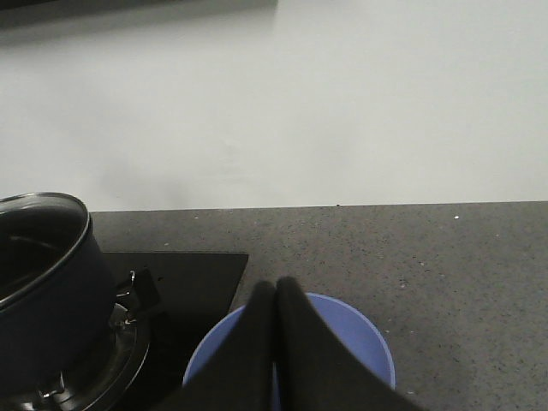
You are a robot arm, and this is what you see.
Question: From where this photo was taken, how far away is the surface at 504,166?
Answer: roughly 516 mm

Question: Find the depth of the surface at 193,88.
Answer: roughly 526 mm

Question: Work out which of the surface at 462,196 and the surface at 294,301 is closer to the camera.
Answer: the surface at 294,301

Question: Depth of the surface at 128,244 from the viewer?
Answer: roughly 578 mm

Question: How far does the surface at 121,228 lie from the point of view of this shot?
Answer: roughly 616 mm

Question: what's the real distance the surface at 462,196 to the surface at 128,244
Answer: roughly 450 mm

